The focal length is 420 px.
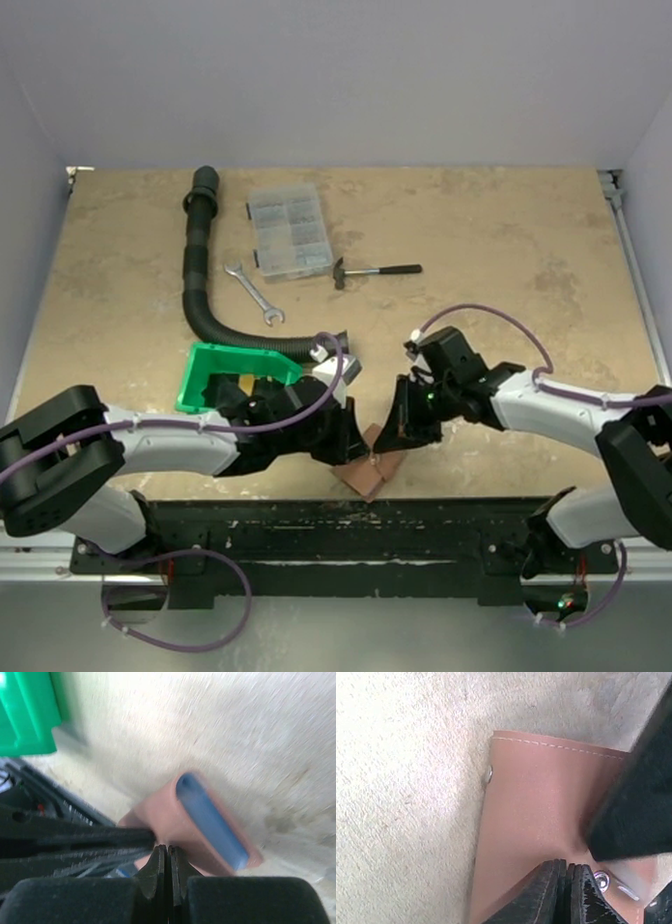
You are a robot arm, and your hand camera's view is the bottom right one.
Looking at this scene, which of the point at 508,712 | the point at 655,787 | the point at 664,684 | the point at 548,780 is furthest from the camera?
the point at 664,684

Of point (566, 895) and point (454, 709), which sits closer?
point (566, 895)

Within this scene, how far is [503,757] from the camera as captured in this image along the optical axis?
14.8cm

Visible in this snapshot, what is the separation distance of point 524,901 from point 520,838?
0.147ft

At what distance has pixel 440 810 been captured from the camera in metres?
0.159

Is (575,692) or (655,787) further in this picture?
(575,692)

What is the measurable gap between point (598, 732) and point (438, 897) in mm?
95

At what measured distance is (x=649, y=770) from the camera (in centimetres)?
11.8

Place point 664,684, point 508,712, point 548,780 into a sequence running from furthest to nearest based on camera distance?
1. point 664,684
2. point 508,712
3. point 548,780

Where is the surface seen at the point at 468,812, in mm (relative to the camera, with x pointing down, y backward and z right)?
(6, -162, -13)

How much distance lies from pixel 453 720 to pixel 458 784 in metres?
0.023

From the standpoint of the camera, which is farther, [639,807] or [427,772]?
[427,772]

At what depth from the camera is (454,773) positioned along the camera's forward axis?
15.9 centimetres

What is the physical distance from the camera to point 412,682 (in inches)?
5.92

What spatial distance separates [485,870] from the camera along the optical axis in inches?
6.04

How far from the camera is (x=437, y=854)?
0.160 meters

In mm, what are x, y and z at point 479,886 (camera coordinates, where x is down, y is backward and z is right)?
(32, -155, -8)

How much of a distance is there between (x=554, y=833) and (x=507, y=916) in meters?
0.056

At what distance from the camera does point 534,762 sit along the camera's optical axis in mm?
144

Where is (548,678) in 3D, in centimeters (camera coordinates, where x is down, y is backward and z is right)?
(-4.9, -16.9, 1.8)

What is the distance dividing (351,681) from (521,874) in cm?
8.3

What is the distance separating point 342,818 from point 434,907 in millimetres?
45

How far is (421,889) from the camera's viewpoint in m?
0.158
